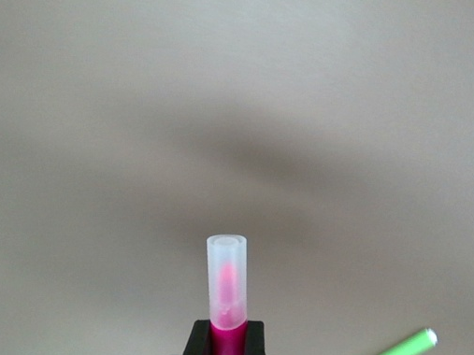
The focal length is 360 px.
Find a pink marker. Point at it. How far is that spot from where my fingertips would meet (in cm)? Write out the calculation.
Where the fingertips would meet: at (227, 342), depth ≈ 16.4 cm
Pink marker: at (225, 248), depth ≈ 13.4 cm
Ahead = object depth - fingertip depth = 13.4 - 16.4 = -3.0 cm
Right of the fingertips ≈ 0.1 cm
Down from the fingertips ≈ -4.6 cm
Straight-line distance = sqrt(ahead^2 + right^2 + down^2) = sqrt((-3.0)^2 + 0.1^2 + (-4.6)^2) = 5.5 cm
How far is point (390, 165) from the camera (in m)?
0.333
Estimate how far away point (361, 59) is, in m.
0.301
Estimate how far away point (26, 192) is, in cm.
35.7
